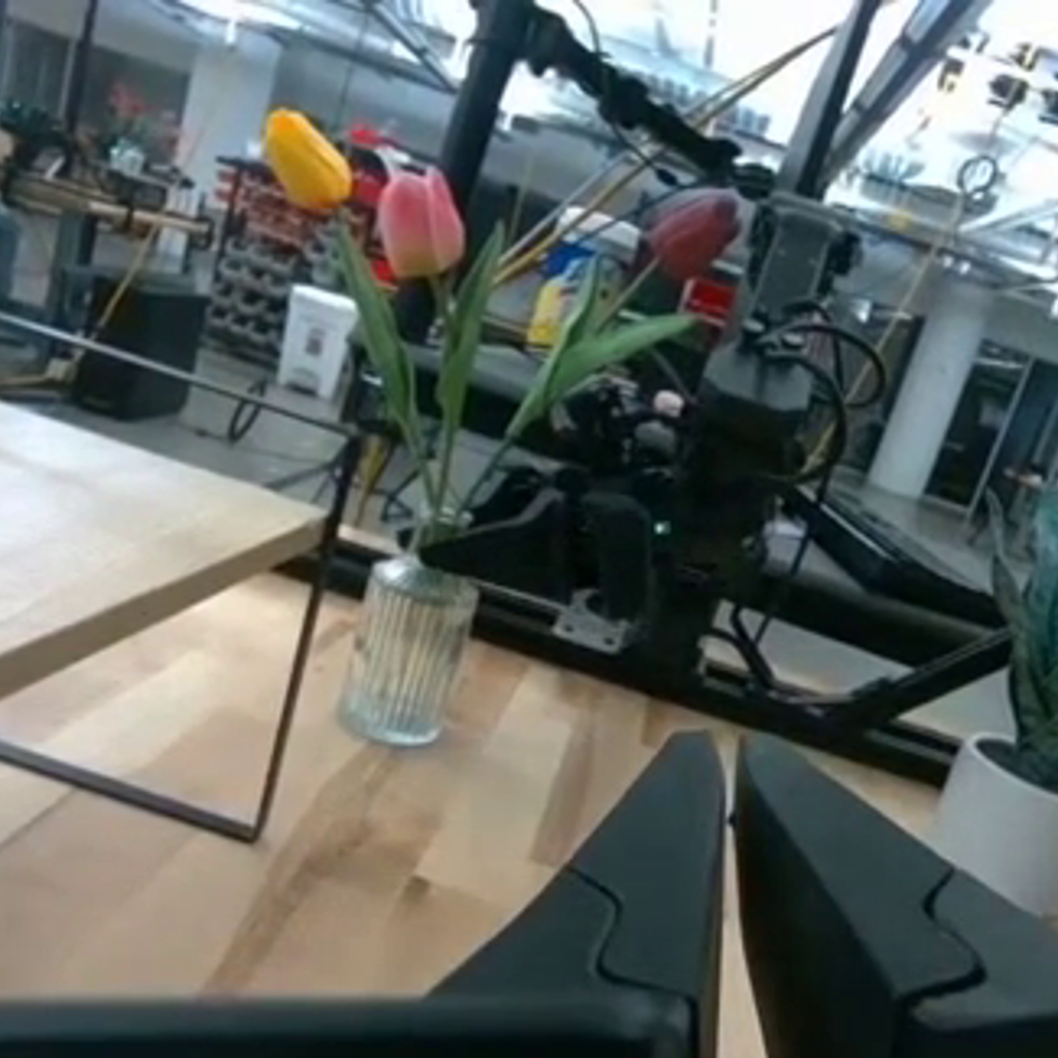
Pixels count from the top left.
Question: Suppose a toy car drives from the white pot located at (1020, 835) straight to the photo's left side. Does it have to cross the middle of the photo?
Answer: Yes.

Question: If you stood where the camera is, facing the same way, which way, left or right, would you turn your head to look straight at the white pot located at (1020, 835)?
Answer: Right.

